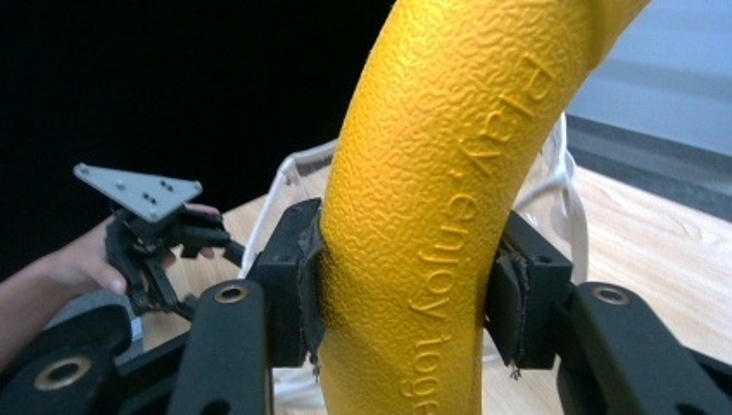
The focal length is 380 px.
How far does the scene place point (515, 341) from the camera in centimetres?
7.2

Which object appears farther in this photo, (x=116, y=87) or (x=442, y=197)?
(x=116, y=87)

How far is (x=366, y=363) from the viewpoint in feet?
0.253

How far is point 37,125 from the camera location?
0.965 metres

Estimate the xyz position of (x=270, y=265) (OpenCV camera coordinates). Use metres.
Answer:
(-0.018, 0.011, 0.070)

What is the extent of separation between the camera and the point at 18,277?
36.1 cm

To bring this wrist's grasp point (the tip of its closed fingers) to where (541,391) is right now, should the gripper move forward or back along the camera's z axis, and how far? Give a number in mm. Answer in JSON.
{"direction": "forward", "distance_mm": 189}

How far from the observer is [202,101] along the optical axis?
114.3 cm

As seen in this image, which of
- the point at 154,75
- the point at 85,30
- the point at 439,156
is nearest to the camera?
the point at 439,156

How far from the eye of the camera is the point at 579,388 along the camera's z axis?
0.211ft

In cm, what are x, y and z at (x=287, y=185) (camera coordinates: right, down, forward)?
(-6.8, -1.8, 32.8)

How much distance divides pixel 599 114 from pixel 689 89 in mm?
329

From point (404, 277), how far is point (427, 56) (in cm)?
3.8

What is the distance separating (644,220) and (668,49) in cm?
130.0

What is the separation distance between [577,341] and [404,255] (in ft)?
0.109

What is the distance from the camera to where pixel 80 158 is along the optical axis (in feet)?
3.457

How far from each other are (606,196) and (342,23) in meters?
1.018

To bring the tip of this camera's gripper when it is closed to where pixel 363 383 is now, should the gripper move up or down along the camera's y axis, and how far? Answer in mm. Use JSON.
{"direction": "down", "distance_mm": 31}

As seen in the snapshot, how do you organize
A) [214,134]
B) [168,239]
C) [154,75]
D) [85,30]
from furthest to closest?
1. [214,134]
2. [154,75]
3. [85,30]
4. [168,239]

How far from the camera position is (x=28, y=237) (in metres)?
1.094

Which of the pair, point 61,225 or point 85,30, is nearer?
point 85,30

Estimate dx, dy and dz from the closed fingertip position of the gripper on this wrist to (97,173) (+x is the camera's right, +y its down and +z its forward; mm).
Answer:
(-226, -34, 190)

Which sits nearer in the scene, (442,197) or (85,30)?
(442,197)

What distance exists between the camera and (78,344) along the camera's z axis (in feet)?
1.566

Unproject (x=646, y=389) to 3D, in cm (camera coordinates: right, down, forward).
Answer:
(3.5, 2.3, 4.7)

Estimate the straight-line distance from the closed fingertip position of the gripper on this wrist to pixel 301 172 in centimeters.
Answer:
24.4

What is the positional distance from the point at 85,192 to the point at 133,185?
1.016m
